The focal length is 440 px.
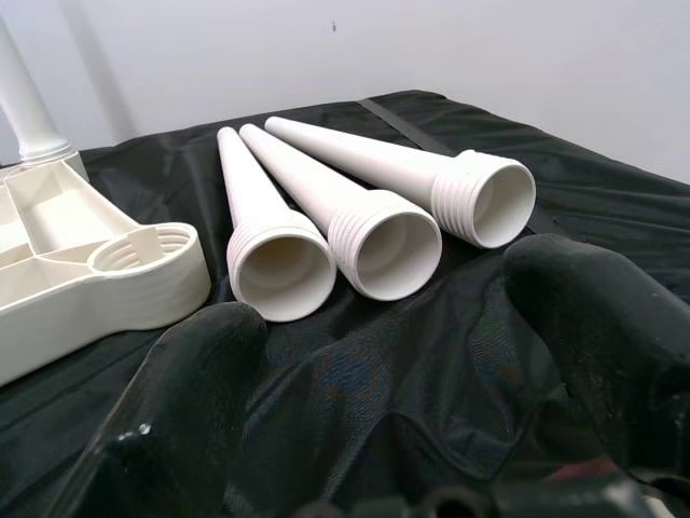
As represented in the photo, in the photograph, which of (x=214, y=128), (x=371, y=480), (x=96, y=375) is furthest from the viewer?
(x=214, y=128)

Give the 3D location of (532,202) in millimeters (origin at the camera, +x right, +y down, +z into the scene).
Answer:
(98, -28, 230)

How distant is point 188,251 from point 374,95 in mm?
566

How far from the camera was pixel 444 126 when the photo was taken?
1.486 ft

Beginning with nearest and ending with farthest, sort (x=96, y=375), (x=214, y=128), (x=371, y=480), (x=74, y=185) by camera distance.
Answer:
(x=371, y=480), (x=96, y=375), (x=74, y=185), (x=214, y=128)

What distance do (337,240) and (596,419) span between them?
5.69 inches

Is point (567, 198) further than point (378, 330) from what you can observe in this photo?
Yes

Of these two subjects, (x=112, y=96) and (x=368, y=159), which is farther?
(x=112, y=96)

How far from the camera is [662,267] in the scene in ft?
0.69

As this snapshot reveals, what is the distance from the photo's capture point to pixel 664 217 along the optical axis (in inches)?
9.62

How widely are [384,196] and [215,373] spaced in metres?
0.14

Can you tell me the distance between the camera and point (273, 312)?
0.20 m

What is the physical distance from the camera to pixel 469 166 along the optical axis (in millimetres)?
222

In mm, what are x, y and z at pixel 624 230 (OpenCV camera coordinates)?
(154, -14, 241)

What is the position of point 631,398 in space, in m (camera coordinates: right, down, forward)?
(0.040, 0.020, 0.062)

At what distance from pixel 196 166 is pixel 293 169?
16.5 cm

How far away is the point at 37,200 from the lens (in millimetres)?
394

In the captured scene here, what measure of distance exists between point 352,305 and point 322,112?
0.43 meters

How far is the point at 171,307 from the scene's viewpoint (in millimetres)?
215

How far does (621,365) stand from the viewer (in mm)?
62

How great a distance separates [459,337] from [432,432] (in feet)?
0.15

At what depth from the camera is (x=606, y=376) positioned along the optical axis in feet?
0.22

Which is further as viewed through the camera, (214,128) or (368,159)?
(214,128)
